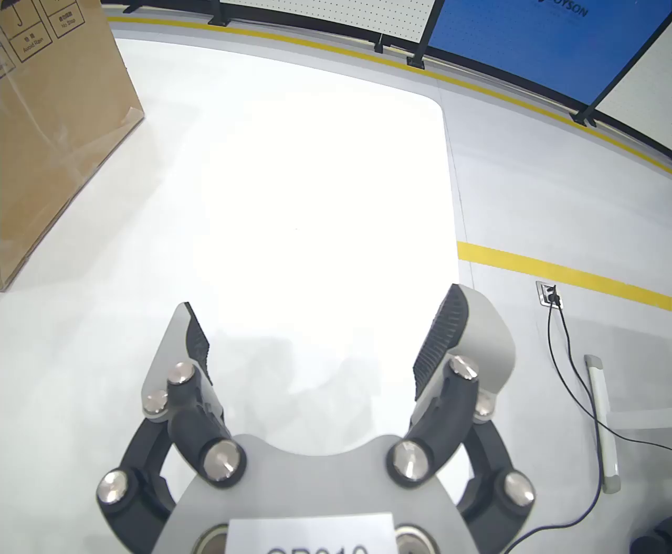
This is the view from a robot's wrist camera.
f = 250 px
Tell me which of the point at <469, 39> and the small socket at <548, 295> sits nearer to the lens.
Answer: the small socket at <548, 295>
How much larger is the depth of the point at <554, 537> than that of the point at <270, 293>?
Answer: ~0.438 m
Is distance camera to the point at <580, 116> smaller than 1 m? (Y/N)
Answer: N
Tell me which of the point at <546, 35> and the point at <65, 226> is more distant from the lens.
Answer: the point at <546, 35>
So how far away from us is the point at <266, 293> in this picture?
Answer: ~0.210 m
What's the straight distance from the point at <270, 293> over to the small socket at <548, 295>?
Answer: ~1.312 m
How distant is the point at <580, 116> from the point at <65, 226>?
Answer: ~3.277 m
